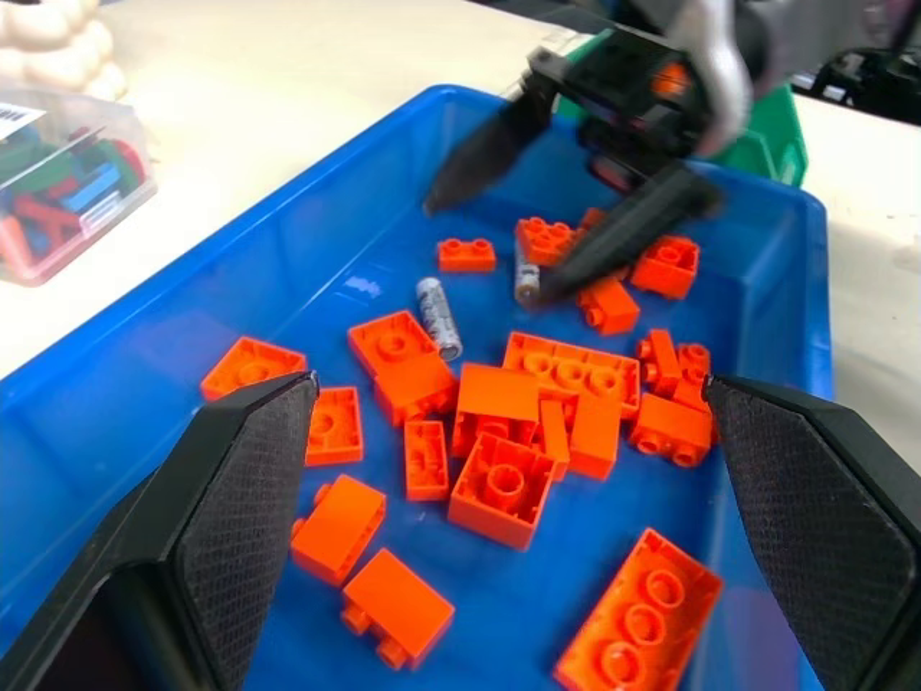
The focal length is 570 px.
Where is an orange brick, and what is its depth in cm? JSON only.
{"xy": [334, 536], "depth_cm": 18.7}
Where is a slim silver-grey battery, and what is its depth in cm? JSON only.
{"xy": [439, 324], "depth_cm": 26.3}
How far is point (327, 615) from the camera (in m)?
0.183
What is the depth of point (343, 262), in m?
0.297
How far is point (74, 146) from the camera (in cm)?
29.1
